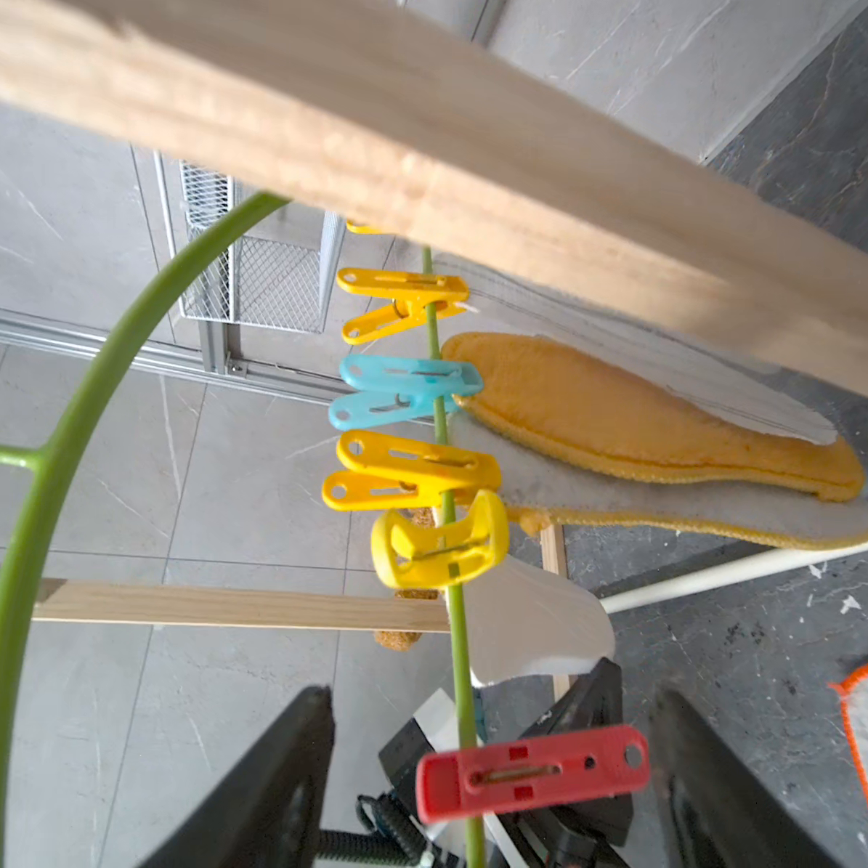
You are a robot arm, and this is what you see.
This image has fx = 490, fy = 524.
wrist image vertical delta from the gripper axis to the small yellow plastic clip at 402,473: up 0.7 cm
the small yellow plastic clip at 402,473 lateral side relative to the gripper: left
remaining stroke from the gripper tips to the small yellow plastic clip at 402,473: 7.2 cm
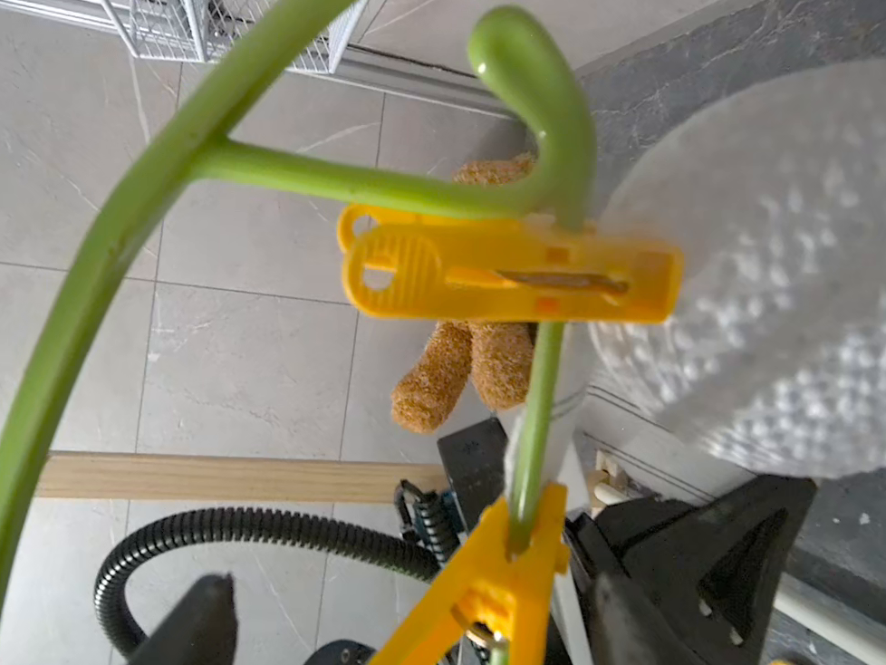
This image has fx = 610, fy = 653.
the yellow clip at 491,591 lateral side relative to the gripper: right
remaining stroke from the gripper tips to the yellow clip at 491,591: 2.2 cm
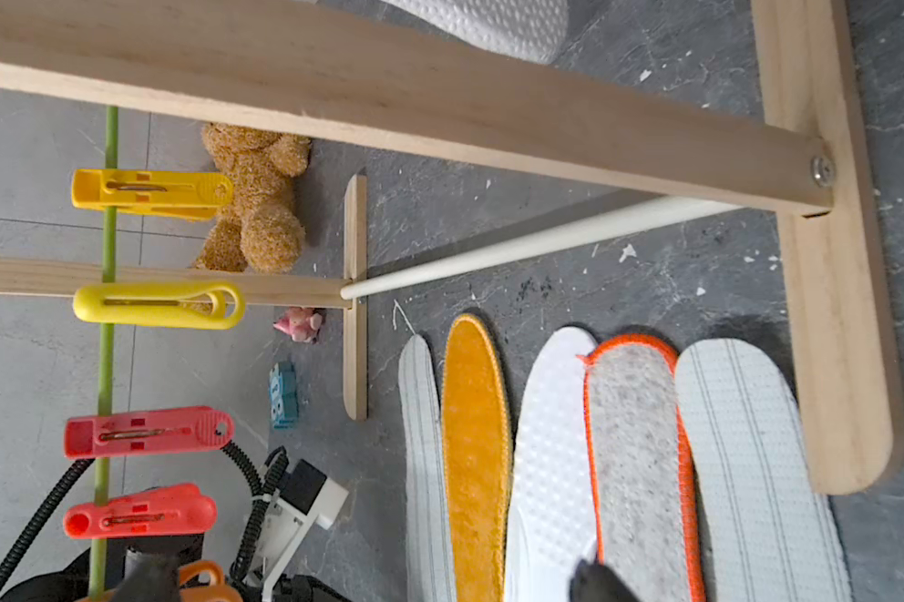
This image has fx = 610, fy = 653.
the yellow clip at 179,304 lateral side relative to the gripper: left
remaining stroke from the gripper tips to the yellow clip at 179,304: 12.8 cm
